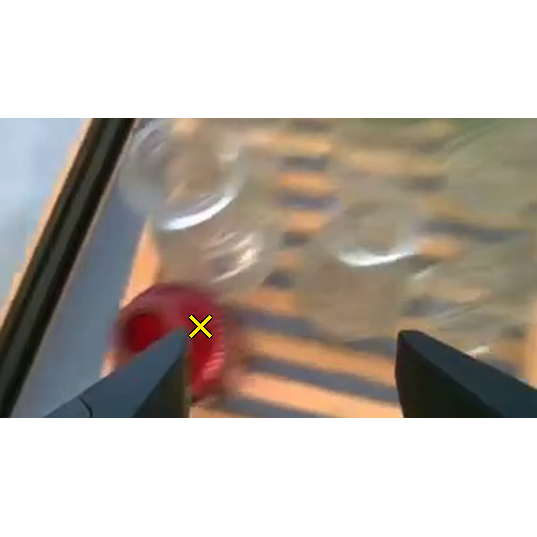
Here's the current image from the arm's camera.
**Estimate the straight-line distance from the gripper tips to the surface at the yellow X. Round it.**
approximately 7 inches

